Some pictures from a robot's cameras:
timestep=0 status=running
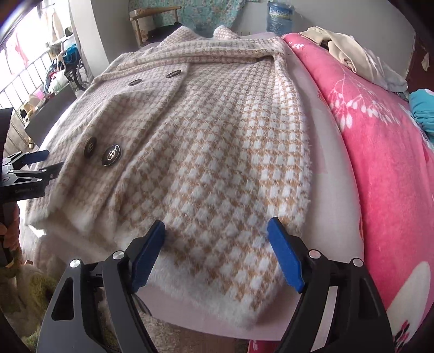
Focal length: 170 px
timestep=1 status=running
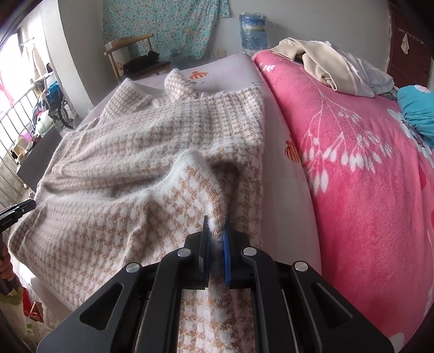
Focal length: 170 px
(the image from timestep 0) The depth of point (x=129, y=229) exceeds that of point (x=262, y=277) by 0.028 m.
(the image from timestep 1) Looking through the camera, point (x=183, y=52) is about 1.326 m away.
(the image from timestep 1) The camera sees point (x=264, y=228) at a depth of 0.143 m.
